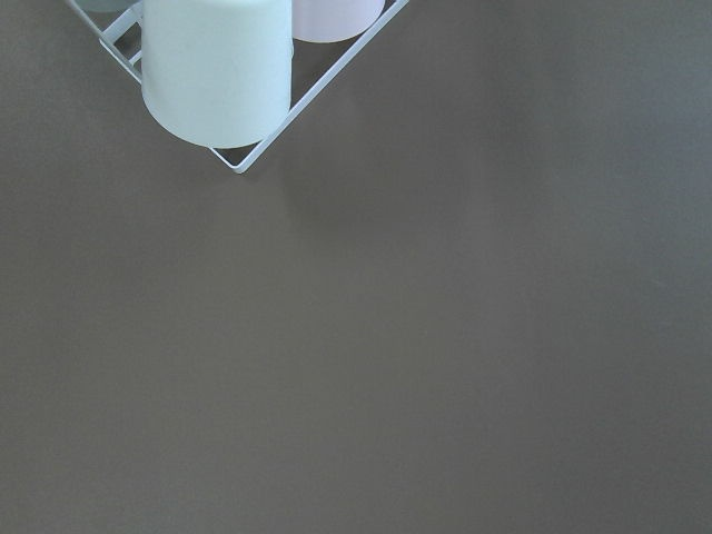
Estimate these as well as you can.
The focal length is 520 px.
delta depth the spot at 251,399 vs the spot at 197,136?
a: 3.7in
b: 5.6in
c: 2.5in
a
Distance of the spot at 547,427 from camera < 30in?
a: Yes
b: No
a
Give the 3D distance separating the spot at 630,333 and the spot at 335,467.
a: 8.6in
b: 5.3in
a
How far from the camera would you say the spot at 335,467 is?
a: 9.0in
b: 20.1in
c: 6.1in
d: 13.5in
d
If I'm looking through this camera, how far away is the spot at 505,343?
a: 22.1in
b: 13.7in
b
What's the camera depth reading for the spot at 241,320?
a: 2.9in
b: 13.6in
c: 29.5in
d: 6.3in
b
The spot at 505,343 is how far from the spot at 251,399?
a: 6.8in
b: 3.8in
a
